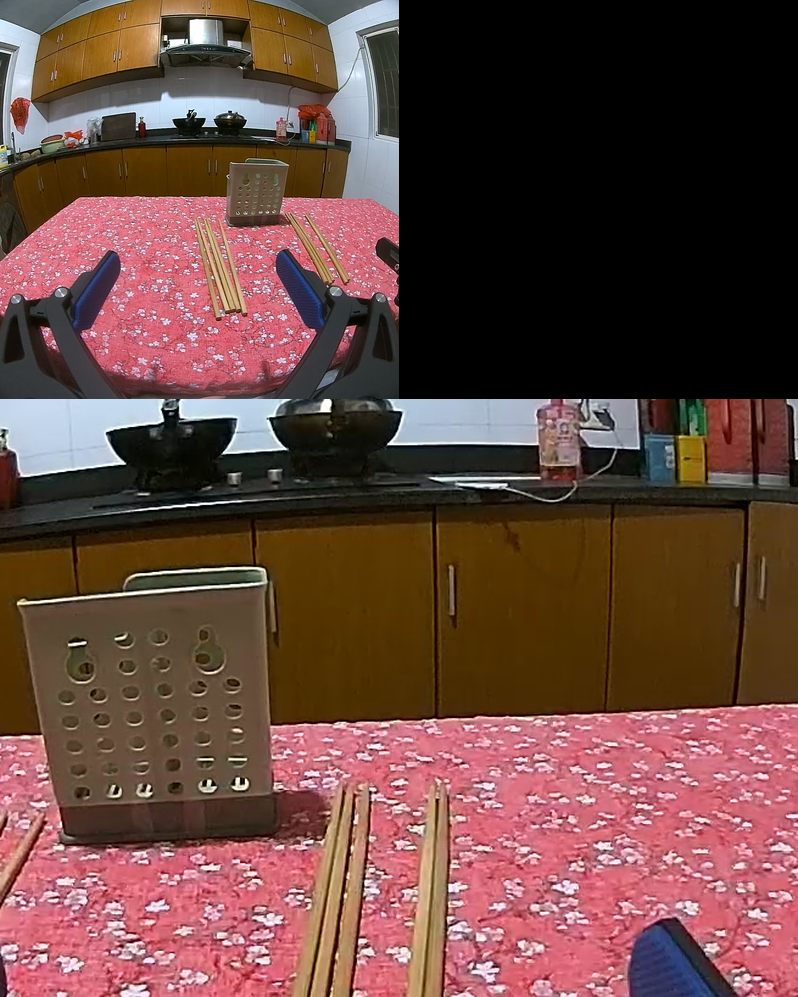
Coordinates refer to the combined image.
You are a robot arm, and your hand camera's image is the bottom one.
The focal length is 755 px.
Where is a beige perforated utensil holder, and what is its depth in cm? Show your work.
Pixel: (156, 717)
Edge pixels: (37, 714), (269, 700)
Size in pixels = √((269 − 37)² + (714 − 700)²) = 232 px
Physical size ≈ 12.8 cm
Depth = focal length × physical size / size in pixels = 755 × 12.8 / 232 = 41.7 cm
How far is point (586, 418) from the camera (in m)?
2.001
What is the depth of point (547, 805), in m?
0.443
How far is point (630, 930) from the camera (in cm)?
31.1
